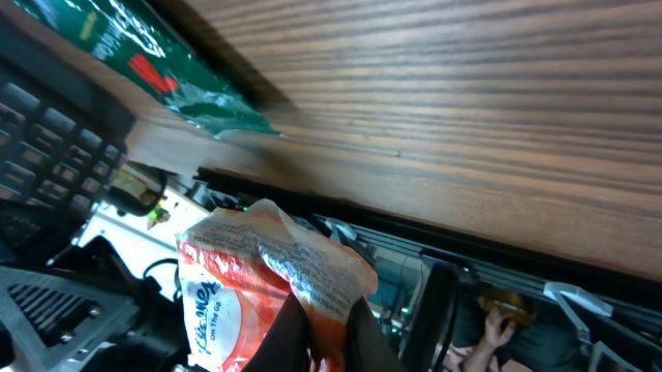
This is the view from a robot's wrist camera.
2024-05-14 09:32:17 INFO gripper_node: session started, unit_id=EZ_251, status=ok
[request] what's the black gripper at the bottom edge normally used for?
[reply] It's used to grasp and hold objects.
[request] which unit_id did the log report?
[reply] The log reported unit_id EZ_251.
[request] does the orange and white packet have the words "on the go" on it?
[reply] Yes, it does.
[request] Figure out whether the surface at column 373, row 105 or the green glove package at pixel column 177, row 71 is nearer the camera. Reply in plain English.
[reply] I'd say the surface at column 373, row 105.
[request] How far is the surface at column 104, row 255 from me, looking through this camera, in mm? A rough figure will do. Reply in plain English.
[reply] Close to 283 mm.
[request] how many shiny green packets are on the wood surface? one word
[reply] One
